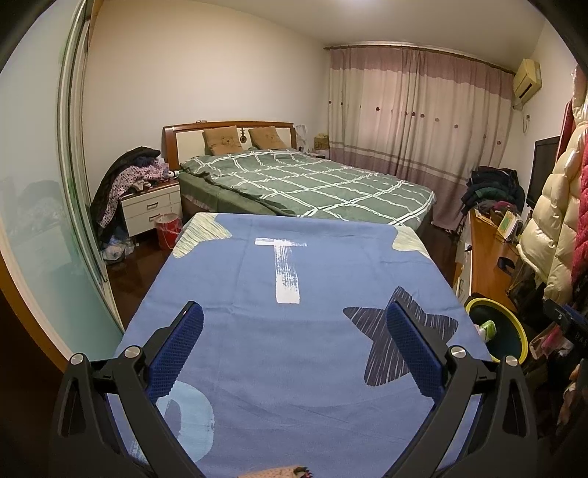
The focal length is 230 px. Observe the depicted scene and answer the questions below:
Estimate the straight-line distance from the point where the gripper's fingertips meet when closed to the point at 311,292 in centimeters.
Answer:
25.8

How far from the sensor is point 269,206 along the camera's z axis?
4.150 feet

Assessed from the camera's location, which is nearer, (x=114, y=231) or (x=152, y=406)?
(x=152, y=406)

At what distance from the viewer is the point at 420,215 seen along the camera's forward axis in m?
1.353

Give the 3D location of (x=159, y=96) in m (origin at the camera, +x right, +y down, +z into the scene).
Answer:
(-1.315, -1.450, 1.608)

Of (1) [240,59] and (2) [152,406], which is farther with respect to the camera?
(1) [240,59]

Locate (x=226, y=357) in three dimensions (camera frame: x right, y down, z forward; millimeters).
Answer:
(-83, 149, 255)

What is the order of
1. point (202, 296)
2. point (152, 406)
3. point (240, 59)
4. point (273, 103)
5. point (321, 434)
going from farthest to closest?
point (273, 103), point (240, 59), point (202, 296), point (321, 434), point (152, 406)

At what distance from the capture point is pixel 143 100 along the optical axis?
151.1 centimetres

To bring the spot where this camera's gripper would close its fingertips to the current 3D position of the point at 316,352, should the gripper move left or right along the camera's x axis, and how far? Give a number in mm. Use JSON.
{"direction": "right", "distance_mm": 34}

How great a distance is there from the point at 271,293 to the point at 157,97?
2.343 meters

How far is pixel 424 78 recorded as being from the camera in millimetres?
2034

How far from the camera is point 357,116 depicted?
115.01 inches

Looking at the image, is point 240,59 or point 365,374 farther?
point 240,59

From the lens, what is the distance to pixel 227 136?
2.210m

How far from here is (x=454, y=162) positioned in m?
2.226

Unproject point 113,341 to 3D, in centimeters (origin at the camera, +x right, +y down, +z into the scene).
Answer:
(-71.0, 39.7, 62.5)

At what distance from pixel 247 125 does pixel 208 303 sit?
2.655 metres

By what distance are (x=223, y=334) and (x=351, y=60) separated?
3.876m

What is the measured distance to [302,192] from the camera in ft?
4.827

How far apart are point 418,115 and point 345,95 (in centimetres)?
119.0

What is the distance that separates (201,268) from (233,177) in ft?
4.770

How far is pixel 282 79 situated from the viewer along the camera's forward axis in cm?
254.7

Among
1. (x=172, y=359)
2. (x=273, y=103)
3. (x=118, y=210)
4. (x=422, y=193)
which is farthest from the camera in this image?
(x=273, y=103)

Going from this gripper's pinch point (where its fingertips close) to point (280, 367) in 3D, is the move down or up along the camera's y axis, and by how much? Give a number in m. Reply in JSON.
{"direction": "down", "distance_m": 0.122}

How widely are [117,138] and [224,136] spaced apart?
1164 millimetres

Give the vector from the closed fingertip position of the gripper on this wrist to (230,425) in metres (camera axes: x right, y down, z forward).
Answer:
(-0.065, 0.162, 0.046)
